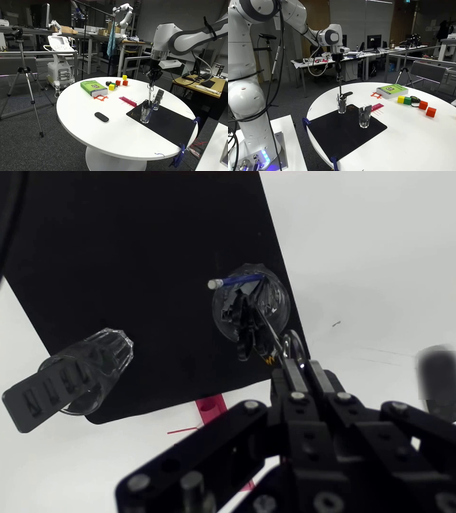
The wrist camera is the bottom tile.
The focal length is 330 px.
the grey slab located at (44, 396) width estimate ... 5 centimetres
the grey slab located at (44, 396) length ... 8 centimetres
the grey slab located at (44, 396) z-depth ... 36 centimetres
